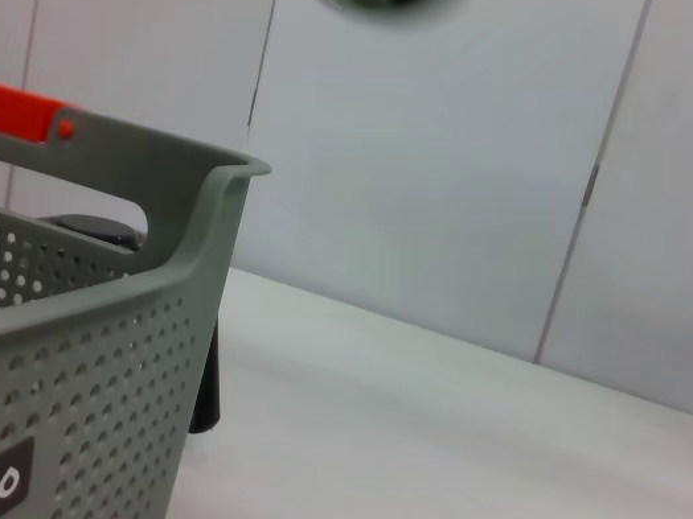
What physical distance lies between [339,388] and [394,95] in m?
0.364

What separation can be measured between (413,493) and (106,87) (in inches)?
22.29

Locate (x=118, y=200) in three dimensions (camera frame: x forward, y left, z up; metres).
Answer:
(0.715, 0.203, 0.053)

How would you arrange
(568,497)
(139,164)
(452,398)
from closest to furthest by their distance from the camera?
(139,164), (568,497), (452,398)

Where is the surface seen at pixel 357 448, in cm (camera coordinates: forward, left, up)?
(55.3, -0.8, -13.0)

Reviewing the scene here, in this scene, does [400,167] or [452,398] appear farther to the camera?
[400,167]

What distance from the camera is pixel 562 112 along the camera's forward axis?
32.70 inches

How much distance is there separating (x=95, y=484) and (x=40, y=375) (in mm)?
69

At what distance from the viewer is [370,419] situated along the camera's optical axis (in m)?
0.608

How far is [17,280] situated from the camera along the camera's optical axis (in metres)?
0.415

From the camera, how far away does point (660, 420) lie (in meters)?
0.774

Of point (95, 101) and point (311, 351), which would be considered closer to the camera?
point (311, 351)

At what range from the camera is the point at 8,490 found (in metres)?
0.229

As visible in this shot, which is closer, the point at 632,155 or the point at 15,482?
the point at 15,482

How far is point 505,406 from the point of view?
0.708 meters

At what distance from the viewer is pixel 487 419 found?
2.182 feet

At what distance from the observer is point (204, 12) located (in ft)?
2.673

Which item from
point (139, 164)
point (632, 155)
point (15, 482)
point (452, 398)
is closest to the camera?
point (15, 482)

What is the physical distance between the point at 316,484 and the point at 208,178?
26.1 centimetres

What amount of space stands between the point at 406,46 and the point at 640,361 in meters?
0.412

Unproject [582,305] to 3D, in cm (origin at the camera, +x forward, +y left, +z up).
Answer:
(85.5, -24.8, -4.9)

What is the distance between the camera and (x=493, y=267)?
873 mm

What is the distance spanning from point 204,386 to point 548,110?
0.524 m
